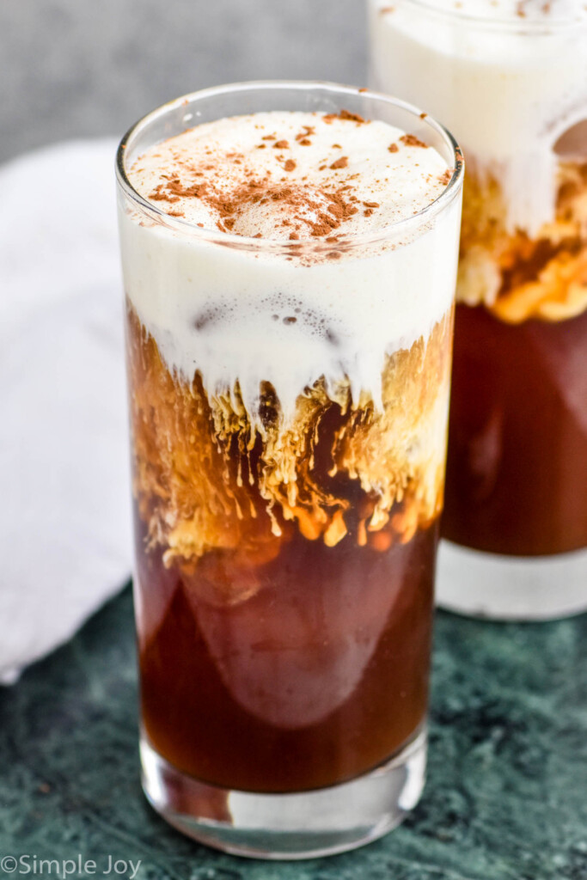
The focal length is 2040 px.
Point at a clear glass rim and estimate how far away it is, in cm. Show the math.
Pixel: (298, 244)
Edges: (116, 165), (462, 178)
Apparent size = √((462 − 116)² + (178 − 165)²) = 346 px
Real size ≈ 6.7 cm
Depth = focal length × real size / apparent size = 2040 × 6.7 / 346 = 39.5 cm
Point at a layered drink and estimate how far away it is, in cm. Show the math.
Pixel: (289, 449)
Edges: (278, 851), (294, 90)
Apparent size = √((294 − 278)² + (851 − 90)²) = 761 px
Real size ≈ 15.5 cm
Depth = focal length × real size / apparent size = 2040 × 15.5 / 761 = 41.6 cm
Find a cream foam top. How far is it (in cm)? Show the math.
Pixel: (289, 289)
Edges: (125, 267), (457, 235)
Apparent size = √((457 − 125)² + (267 − 235)²) = 334 px
Real size ≈ 6.5 cm
Depth = focal length × real size / apparent size = 2040 × 6.5 / 334 = 39.7 cm
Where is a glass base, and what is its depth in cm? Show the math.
Pixel: (289, 811)
Edges: (159, 811), (415, 803)
Apparent size = √((415 − 159)² + (811 − 803)²) = 256 px
Real size ≈ 5.6 cm
Depth = focal length × real size / apparent size = 2040 × 5.6 / 256 = 44.6 cm
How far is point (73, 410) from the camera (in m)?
0.525
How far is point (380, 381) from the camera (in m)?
0.402
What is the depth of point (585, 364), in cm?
50.1
